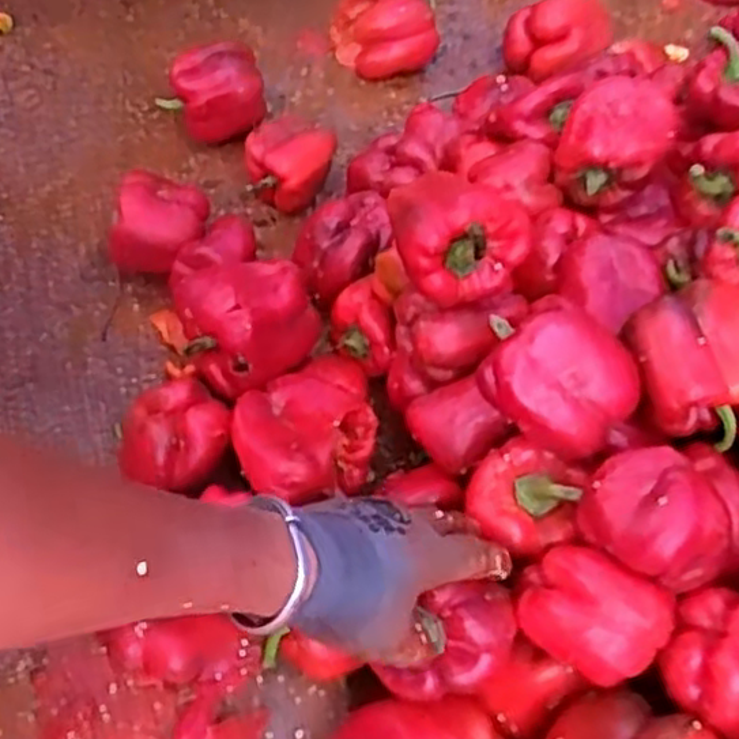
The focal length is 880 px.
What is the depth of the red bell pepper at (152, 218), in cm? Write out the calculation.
Endpoints: (157, 175), (157, 277)
Physical size ~ 8.8 cm
Apparent size = 277 - 175 = 102 px
Distance = focal length * physical size / apparent size = 880 * 8.8 / 102 = 75.9 cm
